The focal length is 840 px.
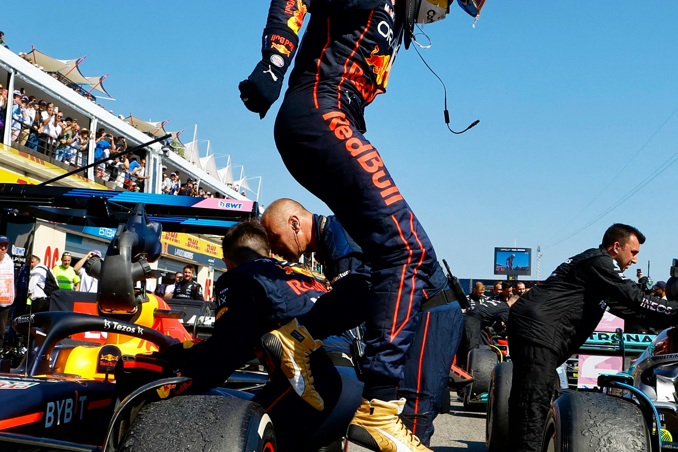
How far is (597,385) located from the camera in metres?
4.15

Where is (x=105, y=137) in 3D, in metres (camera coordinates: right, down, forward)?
(-8.68, -3.34, 32.63)

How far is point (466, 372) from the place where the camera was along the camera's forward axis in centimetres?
1080

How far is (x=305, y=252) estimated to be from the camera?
12.9 feet

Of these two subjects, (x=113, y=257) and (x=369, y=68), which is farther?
(x=113, y=257)

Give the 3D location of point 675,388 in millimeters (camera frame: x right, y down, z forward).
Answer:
(1837, 891, 4485)

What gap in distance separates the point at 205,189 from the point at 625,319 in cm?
4258

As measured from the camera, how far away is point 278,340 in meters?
2.64

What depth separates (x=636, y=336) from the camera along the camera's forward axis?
8750 millimetres

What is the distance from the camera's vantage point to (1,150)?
69.7ft

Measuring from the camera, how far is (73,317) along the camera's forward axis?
3680 millimetres

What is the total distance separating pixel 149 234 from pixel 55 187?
2885 mm

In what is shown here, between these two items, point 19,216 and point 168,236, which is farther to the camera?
point 168,236

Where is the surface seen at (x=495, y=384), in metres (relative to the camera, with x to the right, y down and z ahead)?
(1.10, 1.11, 5.91)

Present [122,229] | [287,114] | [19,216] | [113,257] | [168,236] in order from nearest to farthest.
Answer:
[287,114] → [113,257] → [122,229] → [19,216] → [168,236]

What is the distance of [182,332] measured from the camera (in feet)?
17.0

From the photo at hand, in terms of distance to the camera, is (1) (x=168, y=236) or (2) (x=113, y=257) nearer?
(2) (x=113, y=257)

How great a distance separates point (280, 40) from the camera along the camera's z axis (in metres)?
2.50

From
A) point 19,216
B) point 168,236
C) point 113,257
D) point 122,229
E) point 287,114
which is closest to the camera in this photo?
point 287,114

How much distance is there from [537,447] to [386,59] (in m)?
2.63

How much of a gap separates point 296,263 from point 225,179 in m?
54.4

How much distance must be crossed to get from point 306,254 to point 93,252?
6882mm

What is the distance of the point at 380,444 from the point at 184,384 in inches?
27.2
